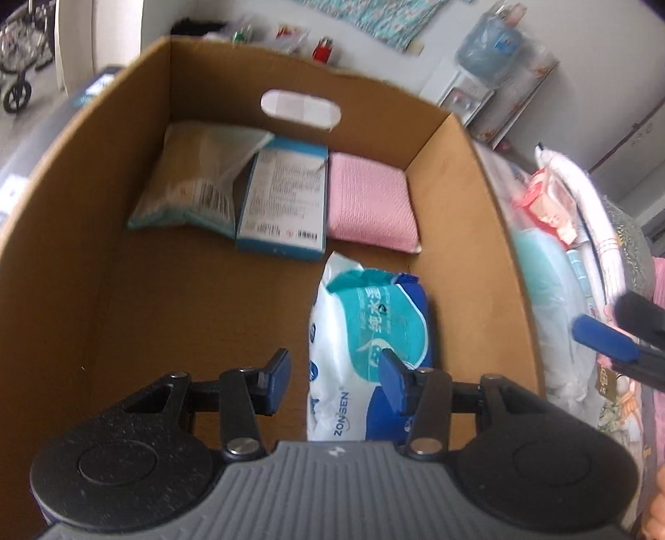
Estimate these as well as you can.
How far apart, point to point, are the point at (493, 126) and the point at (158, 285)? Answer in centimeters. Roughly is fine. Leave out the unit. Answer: 192
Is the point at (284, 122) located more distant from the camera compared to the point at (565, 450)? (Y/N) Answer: Y
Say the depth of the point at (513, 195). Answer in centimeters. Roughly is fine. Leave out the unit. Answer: 47
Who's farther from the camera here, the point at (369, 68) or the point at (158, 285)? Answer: point at (369, 68)
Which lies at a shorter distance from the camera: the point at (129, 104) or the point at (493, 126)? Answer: point at (129, 104)
